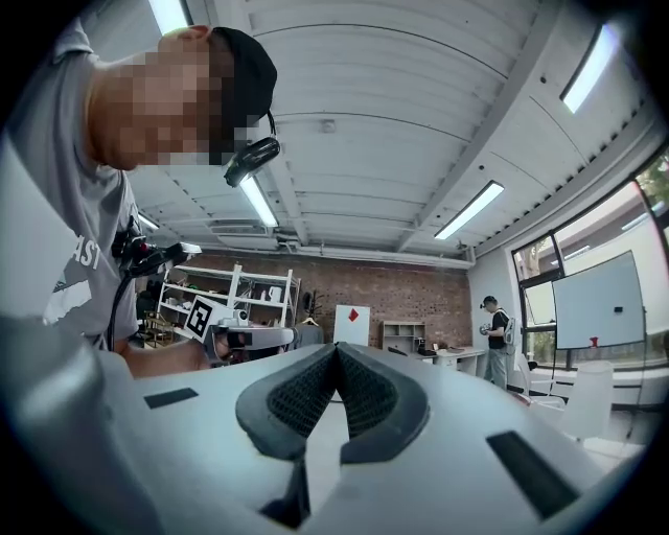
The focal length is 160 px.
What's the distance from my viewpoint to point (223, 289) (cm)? 303.1
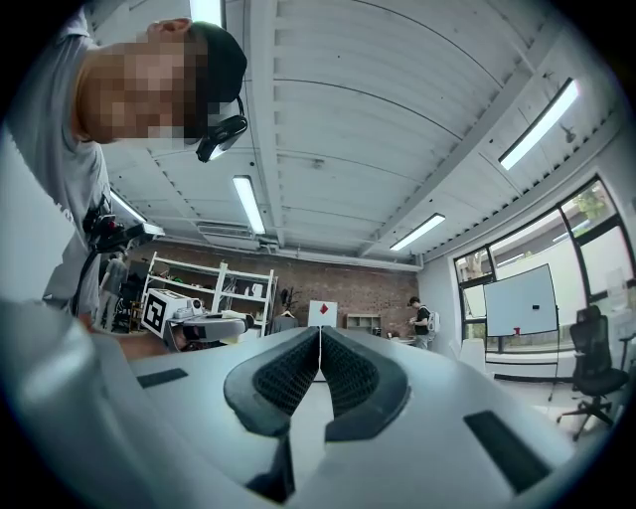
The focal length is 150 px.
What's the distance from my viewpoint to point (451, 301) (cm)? 275.2
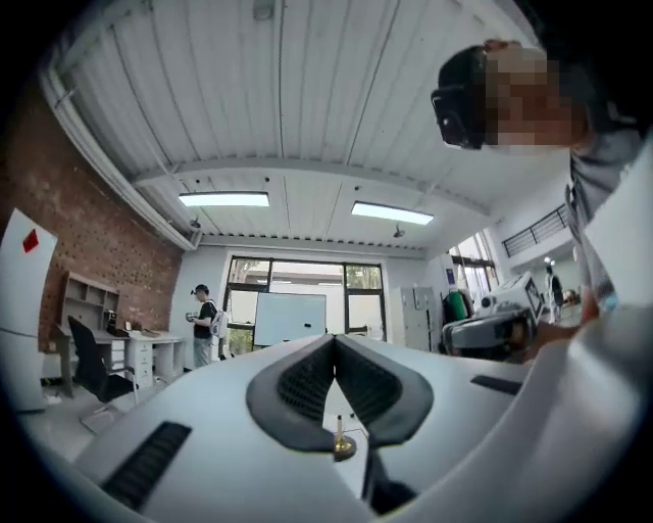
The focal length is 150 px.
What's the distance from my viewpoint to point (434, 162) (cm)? 148.0
